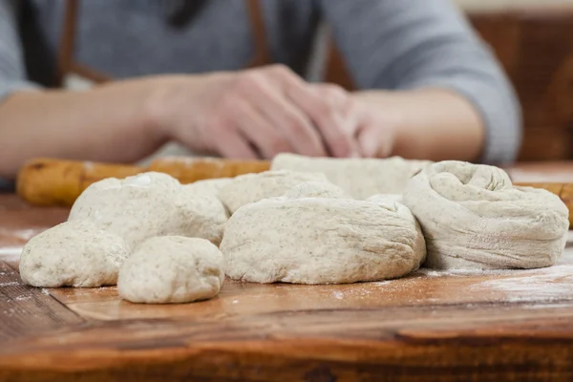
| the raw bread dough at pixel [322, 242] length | 13.3 centimetres |
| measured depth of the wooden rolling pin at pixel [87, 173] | 99.5 centimetres |
